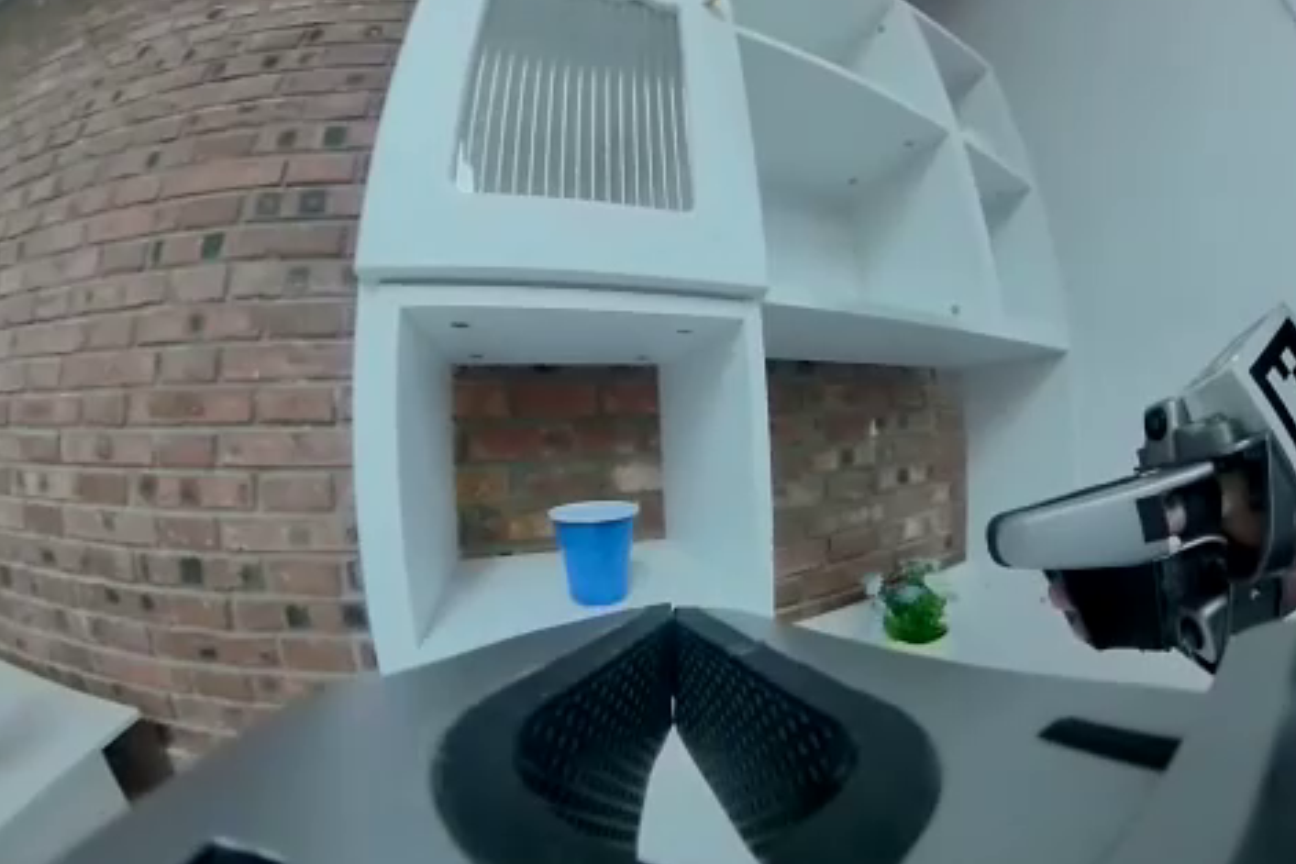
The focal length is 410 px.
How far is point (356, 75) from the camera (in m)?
0.475
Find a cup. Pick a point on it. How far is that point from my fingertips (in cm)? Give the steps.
Where the fingertips would meet: at (703, 602), depth ≈ 11.0 cm
Cup: at (595, 546), depth ≈ 31.8 cm
Forward = object depth - fingertip depth = 31.8 - 11.0 = 20.8 cm
Right of the fingertips ≈ -7.1 cm
Down from the fingertips ≈ 5.3 cm
Straight-line distance = √(forward² + right² + down²) = √(20.8² + (-7.1)² + 5.3²) = 22.6 cm
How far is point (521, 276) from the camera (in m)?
0.267
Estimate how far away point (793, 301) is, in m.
0.357
